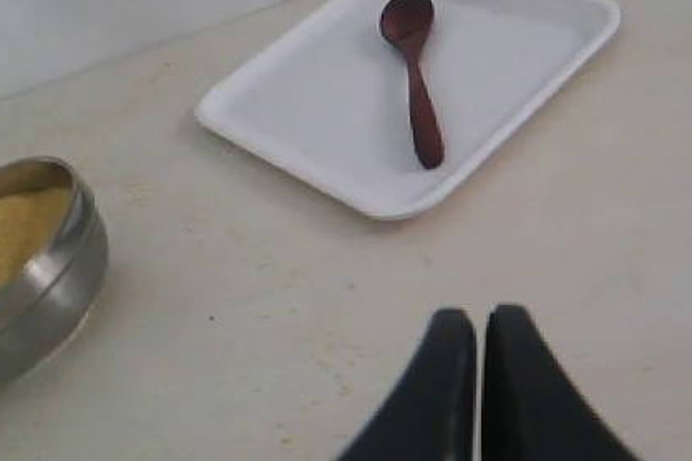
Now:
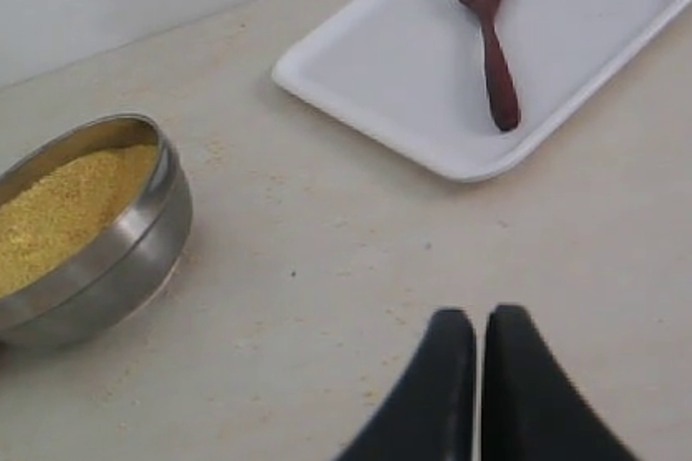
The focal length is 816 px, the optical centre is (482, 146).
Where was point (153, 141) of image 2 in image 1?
[67, 184]
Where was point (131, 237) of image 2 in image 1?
[43, 283]
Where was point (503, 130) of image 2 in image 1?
[428, 167]
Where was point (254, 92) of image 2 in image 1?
[176, 132]
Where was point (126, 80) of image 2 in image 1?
[44, 120]
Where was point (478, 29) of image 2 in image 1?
[404, 67]
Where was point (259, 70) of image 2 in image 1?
[182, 110]
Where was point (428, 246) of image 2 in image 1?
[351, 286]
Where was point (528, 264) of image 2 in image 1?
[450, 302]
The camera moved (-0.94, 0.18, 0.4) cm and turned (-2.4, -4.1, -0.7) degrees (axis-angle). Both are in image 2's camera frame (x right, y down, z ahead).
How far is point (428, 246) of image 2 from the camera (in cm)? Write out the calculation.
Match in image 1: (351, 286)
Lens distortion: small
Without the rotation = (351, 286) rotated by (2.4, 4.1, 0.7) degrees = (409, 249)
Disparity in x = 409 − 428 = -19 px
Pixels from centre = 409 − 482 = -73 px
Depth = (focal length × move right − pixels from centre × move ahead) / disparity = (816 × (-0.94) − (-73) × 0.4) / (-19) = (-767.04 − (-29.2)) / (-19) = -737.84 / (-19) = 38.8 cm
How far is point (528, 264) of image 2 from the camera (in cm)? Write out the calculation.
Match in image 1: (450, 302)
Lens distortion: small
Without the rotation = (450, 302) rotated by (2.4, 4.1, 0.7) degrees = (507, 267)
Disparity in x = 507 − 528 = -21 px
Pixels from centre = 507 − 482 = 25 px
Depth = (focal length × move right − pixels from centre × move ahead) / disparity = (816 × (-0.94) − 25 × 0.4) / (-21) = (-767.04 − 10) / (-21) = -777.04 / (-21) = 37.0 cm
